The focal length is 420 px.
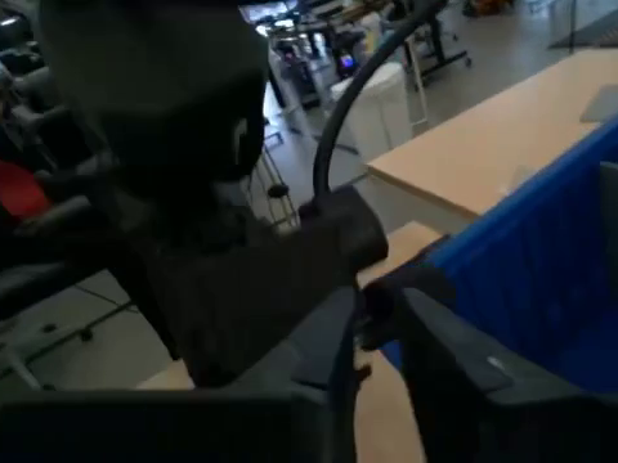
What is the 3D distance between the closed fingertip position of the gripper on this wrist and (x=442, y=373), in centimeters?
3.5

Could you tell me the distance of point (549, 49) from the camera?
334.6 cm

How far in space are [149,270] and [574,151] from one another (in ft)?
1.157

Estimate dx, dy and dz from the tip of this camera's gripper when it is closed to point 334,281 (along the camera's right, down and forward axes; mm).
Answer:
(-9, -2, 30)

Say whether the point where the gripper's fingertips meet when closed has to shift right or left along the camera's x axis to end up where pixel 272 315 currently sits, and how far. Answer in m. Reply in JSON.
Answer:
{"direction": "left", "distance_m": 0.029}

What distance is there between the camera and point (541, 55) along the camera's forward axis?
330.1 centimetres

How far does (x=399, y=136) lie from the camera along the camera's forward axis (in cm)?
261.6

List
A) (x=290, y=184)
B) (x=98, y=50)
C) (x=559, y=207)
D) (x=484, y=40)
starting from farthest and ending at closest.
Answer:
(x=484, y=40), (x=290, y=184), (x=559, y=207), (x=98, y=50)

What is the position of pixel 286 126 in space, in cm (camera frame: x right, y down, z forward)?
(-24.0, -114.1, 457.7)

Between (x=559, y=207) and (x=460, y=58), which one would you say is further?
(x=460, y=58)

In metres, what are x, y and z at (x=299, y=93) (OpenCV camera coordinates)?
(-0.103, -1.544, 4.684)

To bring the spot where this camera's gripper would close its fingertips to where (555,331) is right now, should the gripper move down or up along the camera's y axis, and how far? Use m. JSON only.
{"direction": "down", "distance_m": 0.083}

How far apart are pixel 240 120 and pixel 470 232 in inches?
9.43

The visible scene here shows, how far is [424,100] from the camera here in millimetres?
3169

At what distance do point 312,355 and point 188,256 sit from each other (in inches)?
4.63

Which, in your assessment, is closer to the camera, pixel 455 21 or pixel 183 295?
pixel 183 295

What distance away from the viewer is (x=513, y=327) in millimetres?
382

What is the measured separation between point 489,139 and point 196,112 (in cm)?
86.7

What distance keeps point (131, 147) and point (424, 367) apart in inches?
4.55

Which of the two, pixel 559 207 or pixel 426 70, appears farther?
pixel 426 70

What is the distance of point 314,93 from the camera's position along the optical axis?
4.561 meters

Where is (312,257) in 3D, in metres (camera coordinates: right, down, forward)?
(0.001, 0.009, 0.139)

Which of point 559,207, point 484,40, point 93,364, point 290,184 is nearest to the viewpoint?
point 559,207

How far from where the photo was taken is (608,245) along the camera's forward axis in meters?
0.393

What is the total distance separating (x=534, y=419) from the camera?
4.7cm

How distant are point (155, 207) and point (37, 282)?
28.31 inches

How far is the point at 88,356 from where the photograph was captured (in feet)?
6.944
